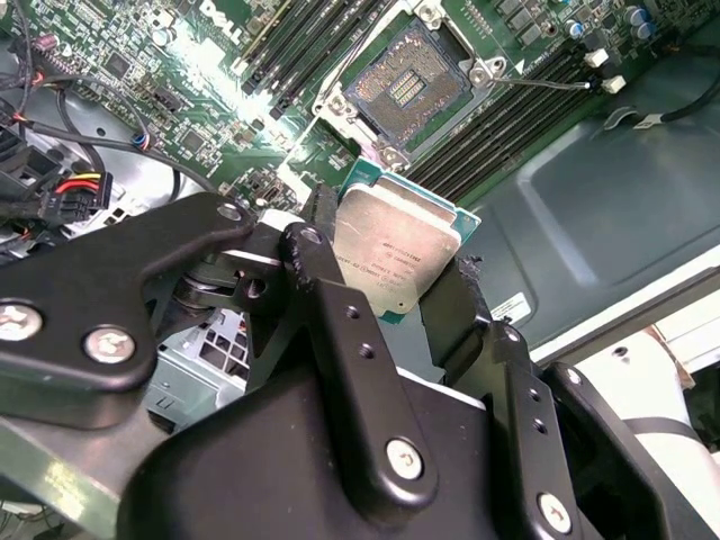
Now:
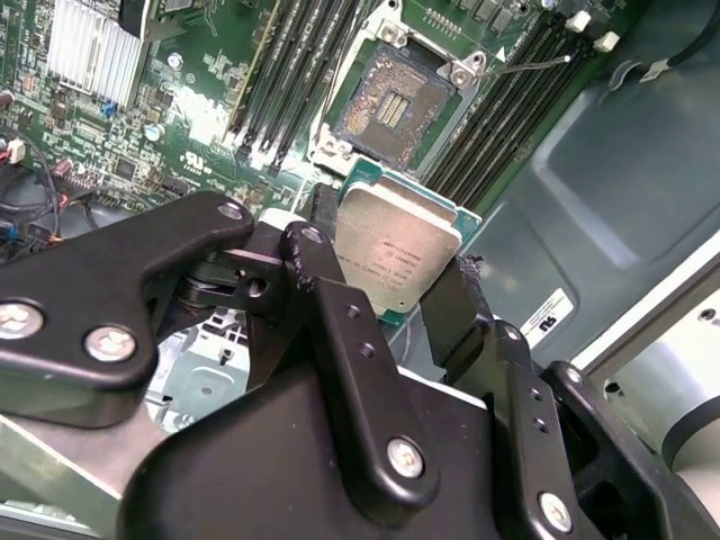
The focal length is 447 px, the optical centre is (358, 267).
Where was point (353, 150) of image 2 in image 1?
[358, 115]
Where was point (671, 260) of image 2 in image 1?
[628, 287]
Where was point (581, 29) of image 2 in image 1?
[596, 65]
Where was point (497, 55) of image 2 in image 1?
[516, 66]
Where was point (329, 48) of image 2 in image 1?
[364, 8]
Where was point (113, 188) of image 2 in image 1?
[97, 82]
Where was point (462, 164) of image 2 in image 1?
[455, 159]
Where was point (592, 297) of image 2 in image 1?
[550, 305]
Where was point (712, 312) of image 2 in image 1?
[625, 350]
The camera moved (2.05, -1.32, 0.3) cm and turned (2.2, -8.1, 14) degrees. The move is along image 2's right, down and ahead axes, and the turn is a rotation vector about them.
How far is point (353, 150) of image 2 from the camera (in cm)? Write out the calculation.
Same point in image 1: (358, 115)
Lens distortion: small
Corrected for the turn = (358, 115) rotated by (-2.2, 8.1, -14) degrees = (386, 130)
Parallax in x = 386 − 353 = 33 px
Pixels from centre = 386 − 358 = 28 px
Depth = (focal length × move right − pixels from centre × move ahead) / parallax = (447 × 2.05 − 28 × 0.3) / 33 = (916.35 − 8.4) / 33 = 907.95 / 33 = 27.5 cm
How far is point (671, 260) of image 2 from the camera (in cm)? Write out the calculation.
Same point in image 1: (628, 287)
Lens distortion: small
Corrected for the turn = (628, 287) rotated by (-2.2, 8.1, -14) degrees = (721, 226)
Parallax in x = 721 − 671 = 50 px
Pixels from centre = 721 − 358 = 363 px
Depth = (focal length × move right − pixels from centre × move ahead) / parallax = (447 × 2.05 − 363 × 0.3) / 50 = (916.35 − 108.9) / 50 = 807.45 / 50 = 16.1 cm
